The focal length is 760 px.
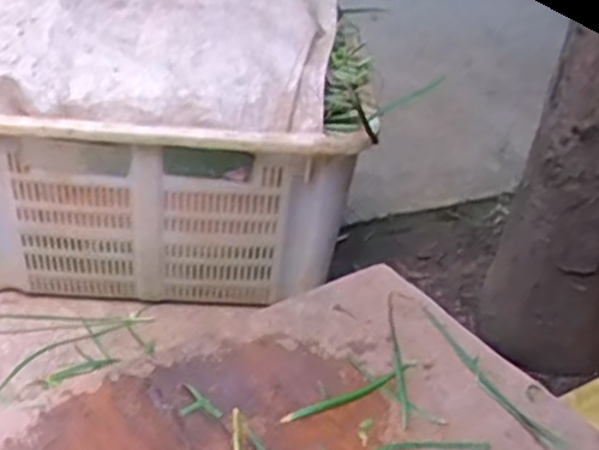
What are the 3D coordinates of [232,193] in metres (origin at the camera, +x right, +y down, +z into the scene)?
(-0.099, -0.046, 1.116)

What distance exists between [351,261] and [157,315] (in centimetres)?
38.7

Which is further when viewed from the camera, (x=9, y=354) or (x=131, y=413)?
(x=9, y=354)

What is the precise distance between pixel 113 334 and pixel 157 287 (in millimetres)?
104

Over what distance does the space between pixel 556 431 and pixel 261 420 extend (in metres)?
0.298

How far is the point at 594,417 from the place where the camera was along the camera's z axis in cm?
124.6

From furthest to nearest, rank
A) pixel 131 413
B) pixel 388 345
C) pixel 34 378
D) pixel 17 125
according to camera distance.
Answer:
pixel 34 378 → pixel 17 125 → pixel 388 345 → pixel 131 413

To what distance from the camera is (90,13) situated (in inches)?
42.97

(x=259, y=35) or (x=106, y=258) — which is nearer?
(x=259, y=35)

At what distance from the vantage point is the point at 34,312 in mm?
1225

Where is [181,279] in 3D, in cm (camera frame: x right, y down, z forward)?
(-19.2, 8.8, 122.6)

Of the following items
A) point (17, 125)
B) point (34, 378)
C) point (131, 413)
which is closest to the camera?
point (131, 413)

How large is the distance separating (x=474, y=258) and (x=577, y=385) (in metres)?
0.342

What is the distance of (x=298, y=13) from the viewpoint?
42.73 inches

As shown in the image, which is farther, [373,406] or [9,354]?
[9,354]

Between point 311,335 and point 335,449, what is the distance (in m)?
0.154

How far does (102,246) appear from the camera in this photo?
1.162m

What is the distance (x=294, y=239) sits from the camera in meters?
1.200

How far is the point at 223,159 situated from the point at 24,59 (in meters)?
0.296

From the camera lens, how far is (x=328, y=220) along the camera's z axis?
118.8cm

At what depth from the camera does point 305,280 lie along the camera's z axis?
127.6 cm

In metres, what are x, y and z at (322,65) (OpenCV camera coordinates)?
(0.030, -0.215, 1.046)

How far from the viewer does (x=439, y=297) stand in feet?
4.849
